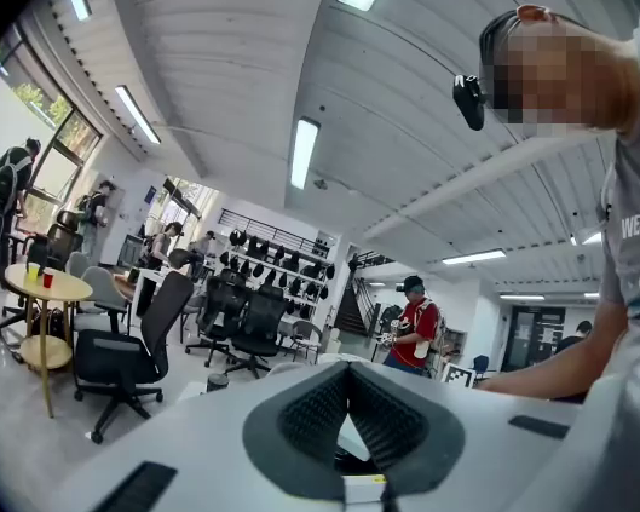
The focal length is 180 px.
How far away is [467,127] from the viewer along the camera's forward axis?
3.844ft

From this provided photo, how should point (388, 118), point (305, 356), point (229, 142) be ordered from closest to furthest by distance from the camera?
point (388, 118)
point (229, 142)
point (305, 356)

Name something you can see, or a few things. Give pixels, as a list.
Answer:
- round table [64,289]

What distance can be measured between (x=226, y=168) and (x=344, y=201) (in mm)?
2370

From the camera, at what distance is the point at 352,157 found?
7.220 ft

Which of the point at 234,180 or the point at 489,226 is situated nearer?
the point at 489,226

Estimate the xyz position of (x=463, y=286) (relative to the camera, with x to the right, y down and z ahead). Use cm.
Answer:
(392.6, 76.7, 405.2)

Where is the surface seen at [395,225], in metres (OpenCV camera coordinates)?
(1.350, -0.572, 3.142)

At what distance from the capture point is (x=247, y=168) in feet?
10.293

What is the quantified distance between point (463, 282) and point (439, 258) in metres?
1.300

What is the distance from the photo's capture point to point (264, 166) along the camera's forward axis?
2.944 meters

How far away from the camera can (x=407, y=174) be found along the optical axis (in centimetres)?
210.1

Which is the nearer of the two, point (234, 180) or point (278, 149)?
point (278, 149)

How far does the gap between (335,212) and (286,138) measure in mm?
1851

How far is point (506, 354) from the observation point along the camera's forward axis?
11.411 ft

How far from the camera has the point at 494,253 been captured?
6.534 ft

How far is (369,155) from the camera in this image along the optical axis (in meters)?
2.057

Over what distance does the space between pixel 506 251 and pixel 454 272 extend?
180.7 centimetres
